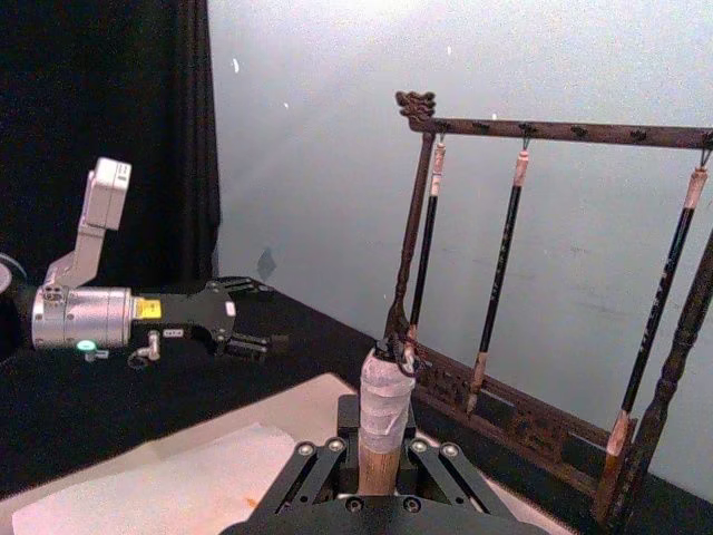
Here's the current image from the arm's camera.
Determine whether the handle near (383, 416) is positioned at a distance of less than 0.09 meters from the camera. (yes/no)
No.
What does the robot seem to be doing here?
Handling a calligraphy brush
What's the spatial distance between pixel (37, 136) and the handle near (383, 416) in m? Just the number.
0.962
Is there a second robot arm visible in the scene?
Yes, there is another robot arm on the left side.
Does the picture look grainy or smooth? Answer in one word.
Grainy
